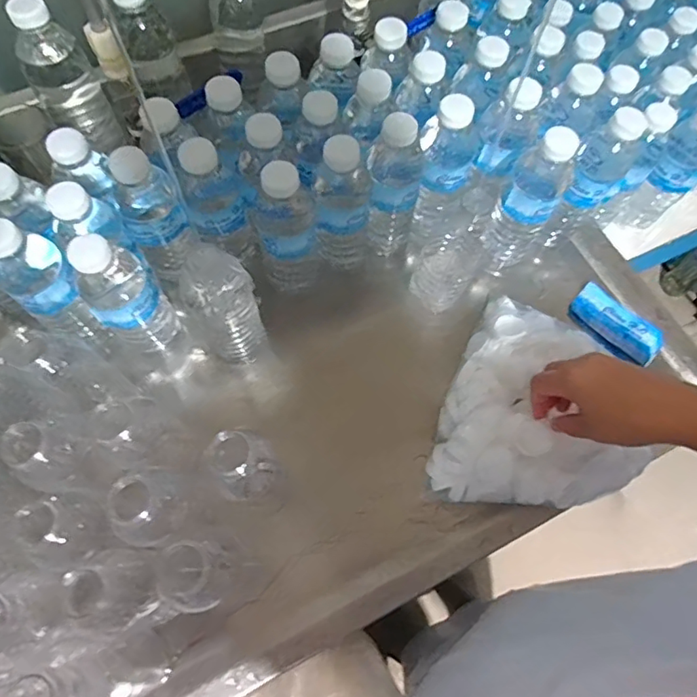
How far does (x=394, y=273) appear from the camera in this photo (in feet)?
2.052

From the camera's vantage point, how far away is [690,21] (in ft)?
1.920

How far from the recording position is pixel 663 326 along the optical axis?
1.892 feet

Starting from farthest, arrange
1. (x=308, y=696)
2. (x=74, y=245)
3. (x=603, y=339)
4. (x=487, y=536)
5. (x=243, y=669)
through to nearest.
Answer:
(x=308, y=696) > (x=603, y=339) > (x=487, y=536) > (x=243, y=669) > (x=74, y=245)

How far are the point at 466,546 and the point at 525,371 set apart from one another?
176 mm

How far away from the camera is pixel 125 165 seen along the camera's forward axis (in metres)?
0.446

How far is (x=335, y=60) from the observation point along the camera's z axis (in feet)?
1.645

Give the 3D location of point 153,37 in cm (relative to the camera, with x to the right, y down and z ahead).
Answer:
(-18.7, -29.9, 50.2)

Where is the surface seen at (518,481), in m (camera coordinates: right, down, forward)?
(0.154, 0.121, 0.474)

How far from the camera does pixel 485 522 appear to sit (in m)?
0.503

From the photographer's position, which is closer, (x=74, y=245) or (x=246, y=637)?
(x=74, y=245)

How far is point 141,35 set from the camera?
1.637 ft

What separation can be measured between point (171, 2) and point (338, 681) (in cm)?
86.0

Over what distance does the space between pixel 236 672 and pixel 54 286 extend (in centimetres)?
37.0

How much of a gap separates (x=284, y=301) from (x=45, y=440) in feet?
0.981

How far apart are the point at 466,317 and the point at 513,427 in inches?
7.00

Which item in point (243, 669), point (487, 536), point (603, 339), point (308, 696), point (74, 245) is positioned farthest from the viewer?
point (308, 696)

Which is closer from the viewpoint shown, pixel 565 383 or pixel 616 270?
pixel 565 383

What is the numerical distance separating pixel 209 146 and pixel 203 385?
23.7 cm

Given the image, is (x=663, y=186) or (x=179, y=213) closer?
(x=179, y=213)

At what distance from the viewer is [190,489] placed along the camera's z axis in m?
0.483

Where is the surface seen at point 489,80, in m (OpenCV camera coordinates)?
(0.140, -0.265, 0.517)

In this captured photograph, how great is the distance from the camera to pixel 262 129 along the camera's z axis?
0.460 meters
